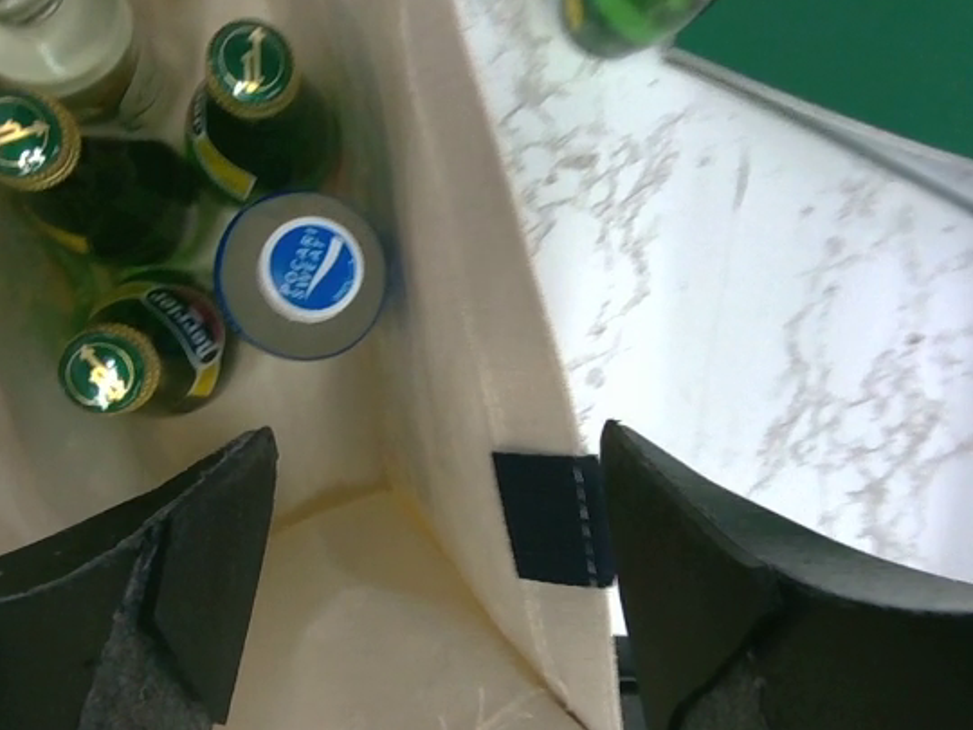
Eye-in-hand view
Prompt: With x counting up from the image's left edge, would assigning the green bottle cap near (254, 76)'s x to the green binder near (867, 29) by mistake give an x that is too large or too small?
Response: too small

Prompt: Panning a tight window horizontally from the green bottle cap near (254, 76) toward the green binder near (867, 29): is that a pan to the right or left?
Response: right

